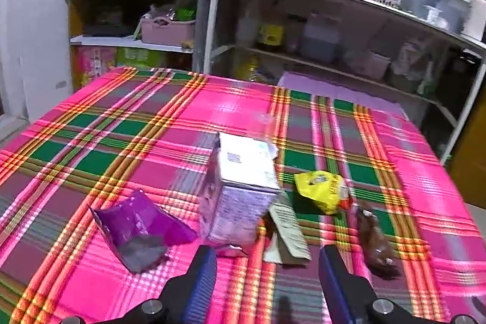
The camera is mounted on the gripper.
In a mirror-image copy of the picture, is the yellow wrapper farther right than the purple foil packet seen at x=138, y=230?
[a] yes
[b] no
[b]
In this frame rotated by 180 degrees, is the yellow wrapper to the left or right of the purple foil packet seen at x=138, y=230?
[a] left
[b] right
[a]
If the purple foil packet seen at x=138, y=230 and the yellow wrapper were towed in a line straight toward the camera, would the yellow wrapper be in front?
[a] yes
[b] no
[b]
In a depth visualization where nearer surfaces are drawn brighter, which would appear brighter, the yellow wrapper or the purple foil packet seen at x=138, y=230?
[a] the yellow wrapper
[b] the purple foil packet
[b]
